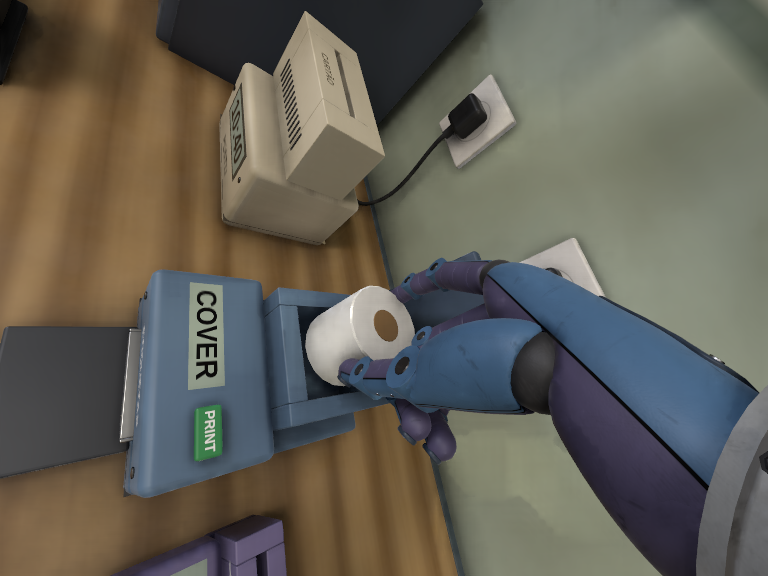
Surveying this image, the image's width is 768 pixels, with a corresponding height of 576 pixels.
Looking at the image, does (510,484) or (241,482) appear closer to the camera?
(241,482)

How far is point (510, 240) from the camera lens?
34.0 cm

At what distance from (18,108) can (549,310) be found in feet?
1.29

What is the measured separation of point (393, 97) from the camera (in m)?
0.47

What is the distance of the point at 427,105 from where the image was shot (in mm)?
454

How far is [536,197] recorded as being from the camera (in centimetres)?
32.4

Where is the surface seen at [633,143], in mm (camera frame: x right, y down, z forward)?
(226, -131, 268)

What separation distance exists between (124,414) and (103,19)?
40.5cm

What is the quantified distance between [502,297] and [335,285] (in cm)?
29.5

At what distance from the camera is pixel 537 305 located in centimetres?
9.0

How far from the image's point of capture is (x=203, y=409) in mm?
172

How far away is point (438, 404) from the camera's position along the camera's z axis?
0.350ft

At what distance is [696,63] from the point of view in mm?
244

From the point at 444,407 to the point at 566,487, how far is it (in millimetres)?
270

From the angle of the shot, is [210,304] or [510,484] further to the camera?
[510,484]

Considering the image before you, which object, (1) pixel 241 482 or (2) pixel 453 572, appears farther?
(2) pixel 453 572

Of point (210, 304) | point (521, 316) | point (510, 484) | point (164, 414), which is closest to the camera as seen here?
point (521, 316)

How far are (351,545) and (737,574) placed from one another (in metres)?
0.31

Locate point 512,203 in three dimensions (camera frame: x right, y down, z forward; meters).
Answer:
(0.149, -0.098, 0.343)

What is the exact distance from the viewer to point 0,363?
0.16 m

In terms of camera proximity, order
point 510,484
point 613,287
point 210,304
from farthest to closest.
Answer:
point 510,484
point 613,287
point 210,304

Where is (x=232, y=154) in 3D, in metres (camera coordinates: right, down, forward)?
(-0.151, -0.133, 0.296)

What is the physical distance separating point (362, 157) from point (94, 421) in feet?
0.87
